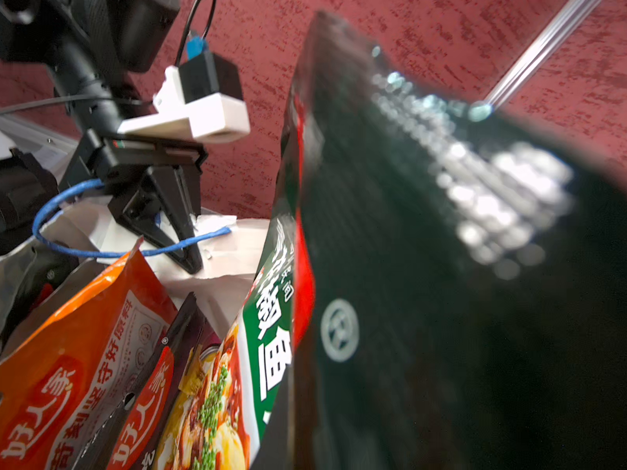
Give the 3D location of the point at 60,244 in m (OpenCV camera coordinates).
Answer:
(-0.192, 0.006, 0.189)

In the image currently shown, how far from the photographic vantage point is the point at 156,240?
207mm

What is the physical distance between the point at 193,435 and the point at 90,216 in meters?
0.169

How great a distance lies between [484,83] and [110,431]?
0.831 metres

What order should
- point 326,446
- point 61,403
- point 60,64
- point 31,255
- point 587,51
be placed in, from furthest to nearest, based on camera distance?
point 587,51, point 60,64, point 31,255, point 61,403, point 326,446

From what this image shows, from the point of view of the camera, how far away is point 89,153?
0.541 feet

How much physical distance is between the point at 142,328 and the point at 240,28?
527 mm

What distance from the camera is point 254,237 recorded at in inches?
8.21

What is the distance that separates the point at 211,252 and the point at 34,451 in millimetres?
136

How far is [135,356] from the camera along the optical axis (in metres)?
0.196

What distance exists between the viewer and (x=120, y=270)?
0.168m

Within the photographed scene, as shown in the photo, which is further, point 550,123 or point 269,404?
point 550,123

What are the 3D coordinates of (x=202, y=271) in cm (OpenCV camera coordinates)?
(-9.2, 2.8, 21.2)

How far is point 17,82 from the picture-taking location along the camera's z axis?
48.5 cm

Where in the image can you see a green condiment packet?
(415,284)

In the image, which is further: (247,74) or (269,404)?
(247,74)

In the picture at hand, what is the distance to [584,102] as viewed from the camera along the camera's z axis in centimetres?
50.4

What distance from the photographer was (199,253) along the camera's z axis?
206 mm
